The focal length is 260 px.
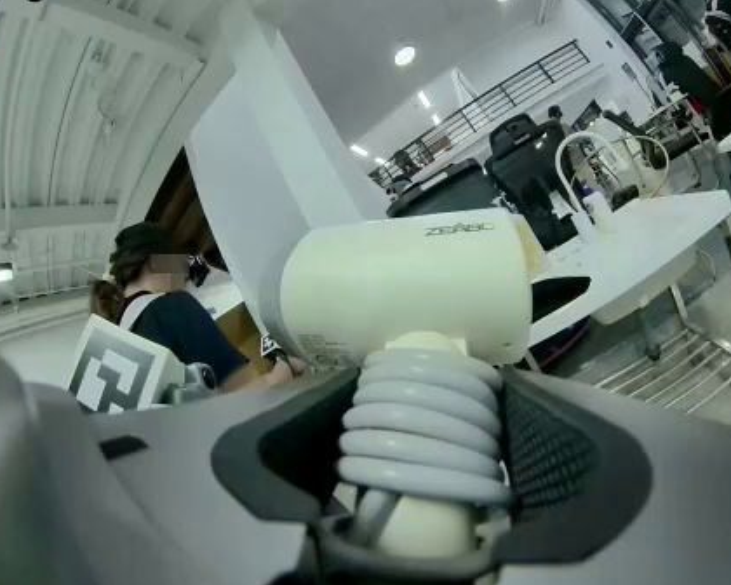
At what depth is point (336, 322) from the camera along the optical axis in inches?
4.44

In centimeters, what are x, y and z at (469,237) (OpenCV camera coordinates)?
(4.1, -2.1, 9.7)

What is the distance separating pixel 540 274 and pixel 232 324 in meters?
1.604

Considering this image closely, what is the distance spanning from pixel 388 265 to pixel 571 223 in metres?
1.594

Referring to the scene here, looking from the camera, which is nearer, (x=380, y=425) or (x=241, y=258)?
(x=380, y=425)

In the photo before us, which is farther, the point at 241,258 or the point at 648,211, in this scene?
the point at 241,258

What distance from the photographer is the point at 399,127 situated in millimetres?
5919

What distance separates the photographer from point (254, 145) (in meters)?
1.421

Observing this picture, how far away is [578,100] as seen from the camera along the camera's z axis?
3817 mm

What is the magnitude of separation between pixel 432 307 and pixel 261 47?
5.016 feet

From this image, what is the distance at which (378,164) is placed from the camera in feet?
21.073

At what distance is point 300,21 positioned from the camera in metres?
3.324

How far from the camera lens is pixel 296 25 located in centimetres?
338.1

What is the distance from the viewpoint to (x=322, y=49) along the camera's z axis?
3.977 m

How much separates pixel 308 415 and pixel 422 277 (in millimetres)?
62

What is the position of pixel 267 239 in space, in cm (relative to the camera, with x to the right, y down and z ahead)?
(-58.6, -29.6, 153.4)

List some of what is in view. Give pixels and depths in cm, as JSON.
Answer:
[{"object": "hair dryer", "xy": [408, 291], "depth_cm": 10.3}]

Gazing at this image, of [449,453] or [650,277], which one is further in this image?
[650,277]
